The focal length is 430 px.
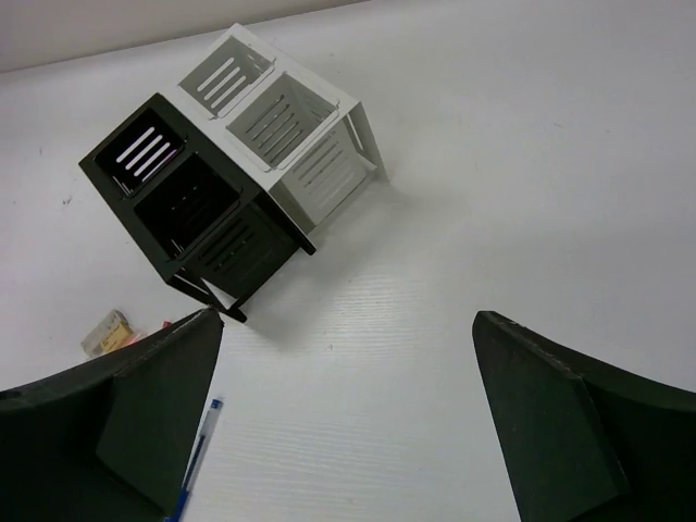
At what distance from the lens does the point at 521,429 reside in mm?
107

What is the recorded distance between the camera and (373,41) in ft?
1.801

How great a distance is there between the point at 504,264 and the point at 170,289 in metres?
0.360

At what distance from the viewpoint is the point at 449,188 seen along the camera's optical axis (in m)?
0.441

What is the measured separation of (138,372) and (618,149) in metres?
0.460

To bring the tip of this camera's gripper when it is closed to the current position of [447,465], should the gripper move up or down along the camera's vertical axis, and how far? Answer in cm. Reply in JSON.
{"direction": "down", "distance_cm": 14.8}

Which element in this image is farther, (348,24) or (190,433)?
(348,24)

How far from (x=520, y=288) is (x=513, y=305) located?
0.016 metres

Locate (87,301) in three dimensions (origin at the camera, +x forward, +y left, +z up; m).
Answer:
(0.515, 0.311, -0.052)

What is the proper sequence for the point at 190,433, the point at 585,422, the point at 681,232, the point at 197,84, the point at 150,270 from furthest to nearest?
the point at 150,270
the point at 197,84
the point at 681,232
the point at 190,433
the point at 585,422

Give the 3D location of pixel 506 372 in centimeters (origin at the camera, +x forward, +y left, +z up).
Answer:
(11.7, -4.4, -3.1)

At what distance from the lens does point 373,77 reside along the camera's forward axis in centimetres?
52.6

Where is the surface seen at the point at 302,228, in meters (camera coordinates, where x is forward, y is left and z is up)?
(0.433, 0.042, 0.031)

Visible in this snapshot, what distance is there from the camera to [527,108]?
1.481 ft

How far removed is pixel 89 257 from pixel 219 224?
0.997ft

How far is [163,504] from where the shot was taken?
4.15 inches

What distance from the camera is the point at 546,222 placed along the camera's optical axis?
401 millimetres

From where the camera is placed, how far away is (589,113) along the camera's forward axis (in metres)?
0.430

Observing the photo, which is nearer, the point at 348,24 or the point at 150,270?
the point at 150,270

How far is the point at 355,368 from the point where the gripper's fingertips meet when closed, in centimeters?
26.1

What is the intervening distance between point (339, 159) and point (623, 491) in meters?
0.351

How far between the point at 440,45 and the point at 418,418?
427mm

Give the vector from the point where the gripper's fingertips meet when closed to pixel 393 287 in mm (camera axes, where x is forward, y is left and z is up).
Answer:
(268, -47, -7)

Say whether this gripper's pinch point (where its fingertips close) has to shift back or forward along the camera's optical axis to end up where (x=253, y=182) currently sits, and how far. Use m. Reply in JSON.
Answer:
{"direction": "forward", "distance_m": 0.201}

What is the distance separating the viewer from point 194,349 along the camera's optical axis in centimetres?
12.6

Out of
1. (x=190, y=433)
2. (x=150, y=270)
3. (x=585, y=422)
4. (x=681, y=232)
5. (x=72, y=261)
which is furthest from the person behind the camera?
(x=72, y=261)

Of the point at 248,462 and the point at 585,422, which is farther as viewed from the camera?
the point at 248,462
